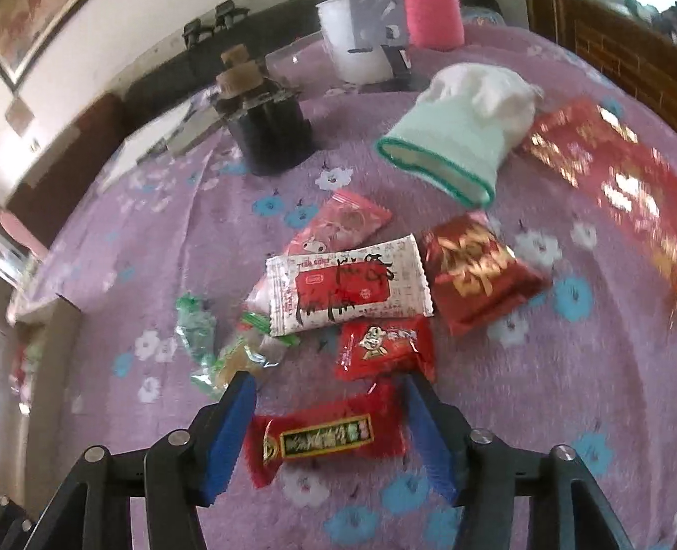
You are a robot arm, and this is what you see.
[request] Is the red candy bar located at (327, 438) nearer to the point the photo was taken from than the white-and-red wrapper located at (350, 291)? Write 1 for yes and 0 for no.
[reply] 1
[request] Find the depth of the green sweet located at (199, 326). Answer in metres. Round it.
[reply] Its depth is about 0.16 m.
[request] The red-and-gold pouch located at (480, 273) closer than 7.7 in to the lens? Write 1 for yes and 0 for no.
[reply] 1
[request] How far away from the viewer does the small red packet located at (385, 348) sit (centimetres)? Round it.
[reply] Roughly 12 cm.
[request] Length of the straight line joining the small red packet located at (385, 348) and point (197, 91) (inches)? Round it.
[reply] My estimate is 59 in.
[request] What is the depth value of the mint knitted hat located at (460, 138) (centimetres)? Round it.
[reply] I'd say 15 cm.
